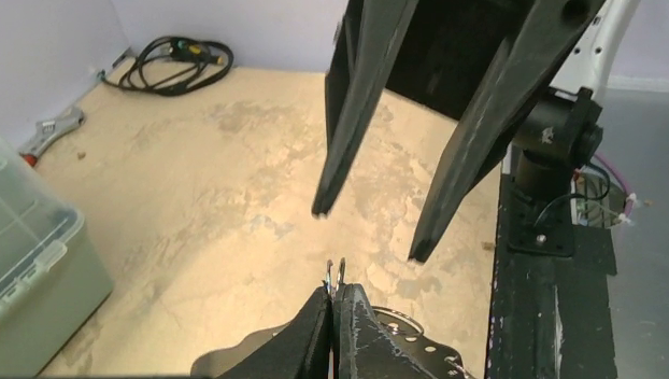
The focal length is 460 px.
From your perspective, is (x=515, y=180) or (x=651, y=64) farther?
(x=651, y=64)

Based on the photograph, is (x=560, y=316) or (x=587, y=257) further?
(x=587, y=257)

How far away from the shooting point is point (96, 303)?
19.48 inches

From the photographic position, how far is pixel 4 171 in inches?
15.05

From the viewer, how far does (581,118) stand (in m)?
0.42

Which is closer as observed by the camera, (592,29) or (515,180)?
(592,29)

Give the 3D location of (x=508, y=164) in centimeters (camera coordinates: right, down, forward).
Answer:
(22.9, -3.3, 59.6)

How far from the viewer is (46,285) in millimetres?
420

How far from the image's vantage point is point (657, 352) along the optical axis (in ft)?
1.28

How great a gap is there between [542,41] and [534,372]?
1.178 ft

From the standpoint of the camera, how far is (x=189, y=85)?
81.3cm

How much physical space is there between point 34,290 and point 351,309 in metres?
0.39

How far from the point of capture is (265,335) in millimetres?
453

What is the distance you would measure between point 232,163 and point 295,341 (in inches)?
22.85

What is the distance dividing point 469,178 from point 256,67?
0.84m

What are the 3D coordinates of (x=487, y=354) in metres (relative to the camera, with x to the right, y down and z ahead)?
(0.144, 0.155, 0.417)

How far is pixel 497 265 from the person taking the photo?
0.48 m

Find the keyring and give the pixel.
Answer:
(406, 330)
